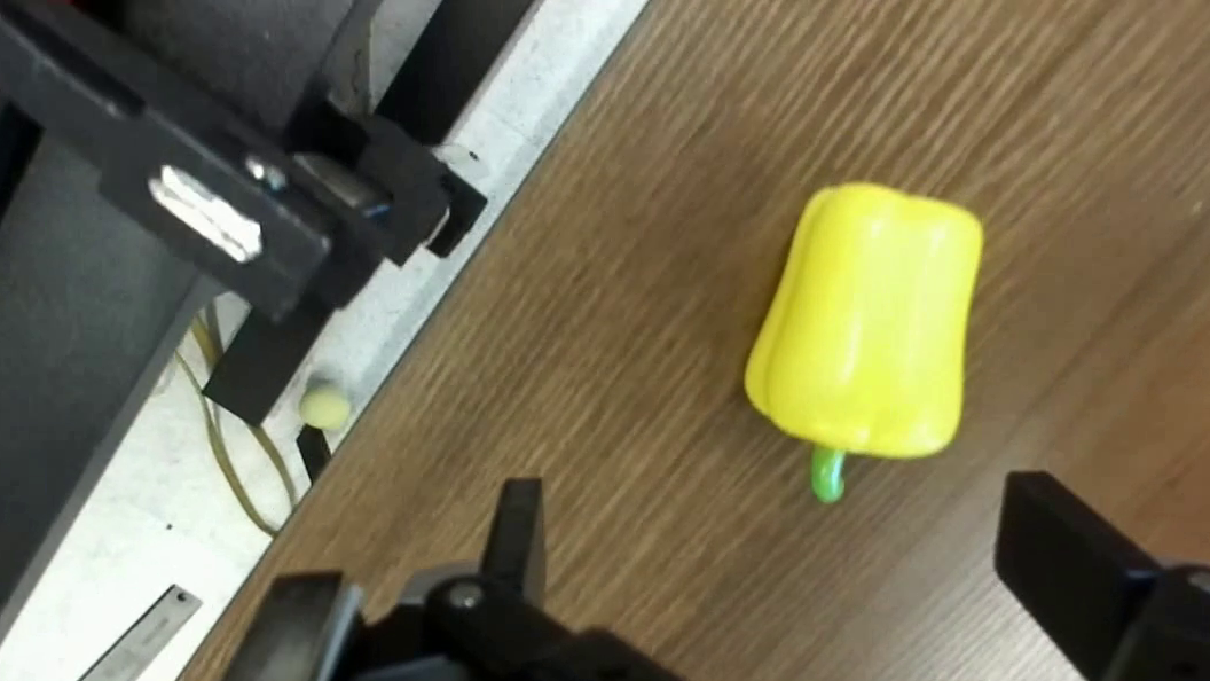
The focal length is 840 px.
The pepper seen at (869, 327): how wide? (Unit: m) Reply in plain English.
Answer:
A grasp on the pepper seen at (869, 327) requires a jaw opening of about 0.050m.
